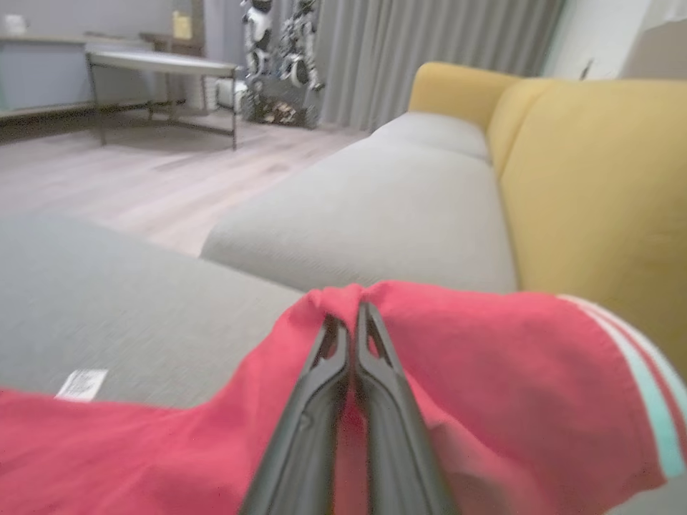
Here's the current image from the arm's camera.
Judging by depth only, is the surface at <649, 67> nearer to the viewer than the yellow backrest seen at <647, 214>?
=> no
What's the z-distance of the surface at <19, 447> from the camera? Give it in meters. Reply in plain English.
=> Looking through the camera, the surface at <19, 447> is about 0.199 meters away.
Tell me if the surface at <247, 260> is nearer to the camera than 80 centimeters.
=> yes
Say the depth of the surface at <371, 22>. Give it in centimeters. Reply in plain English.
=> The surface at <371, 22> is at a depth of 326.2 centimeters.
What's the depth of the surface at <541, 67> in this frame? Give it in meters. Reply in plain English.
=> The z-distance from the camera to the surface at <541, 67> is 3.005 meters.
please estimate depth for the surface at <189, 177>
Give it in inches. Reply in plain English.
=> Looking through the camera, the surface at <189, 177> is about 68.9 inches away.
